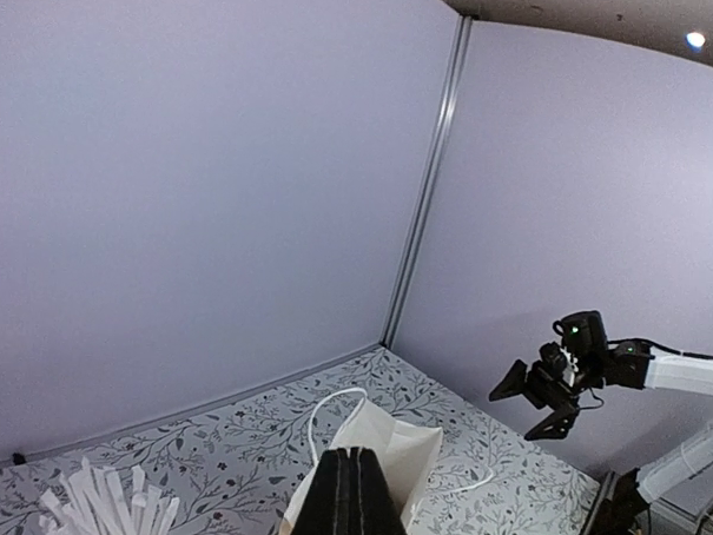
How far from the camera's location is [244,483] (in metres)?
0.602

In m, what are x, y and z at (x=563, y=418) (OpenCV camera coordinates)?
(0.298, 0.217, 0.498)

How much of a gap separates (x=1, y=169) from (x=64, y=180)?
0.093 m

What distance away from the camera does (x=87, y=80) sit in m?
0.403

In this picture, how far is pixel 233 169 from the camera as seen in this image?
62.7 centimetres

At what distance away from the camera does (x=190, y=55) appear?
1.614 ft

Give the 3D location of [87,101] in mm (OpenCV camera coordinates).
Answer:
(-351, -217, 414)

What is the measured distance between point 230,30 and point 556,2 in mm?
766

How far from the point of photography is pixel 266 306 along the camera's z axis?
2.616 ft

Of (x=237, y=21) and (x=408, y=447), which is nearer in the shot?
(x=408, y=447)

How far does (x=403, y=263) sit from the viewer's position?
1.099m

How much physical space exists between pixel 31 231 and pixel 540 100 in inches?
39.51

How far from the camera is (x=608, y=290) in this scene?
0.756 meters

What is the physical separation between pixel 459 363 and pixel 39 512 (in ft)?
3.268

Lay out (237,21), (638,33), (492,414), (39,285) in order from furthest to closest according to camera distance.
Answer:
(492,414), (638,33), (237,21), (39,285)

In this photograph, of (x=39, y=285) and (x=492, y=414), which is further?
(x=492, y=414)

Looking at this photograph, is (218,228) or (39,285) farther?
(218,228)

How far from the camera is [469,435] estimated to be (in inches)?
33.20

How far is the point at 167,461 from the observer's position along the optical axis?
596mm

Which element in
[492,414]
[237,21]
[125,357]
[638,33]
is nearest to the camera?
[237,21]

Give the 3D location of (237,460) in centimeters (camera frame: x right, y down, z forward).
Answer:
(-21.3, 34.9, 64.9)

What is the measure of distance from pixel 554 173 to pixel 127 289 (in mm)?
877

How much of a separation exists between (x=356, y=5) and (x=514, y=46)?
41.7 centimetres
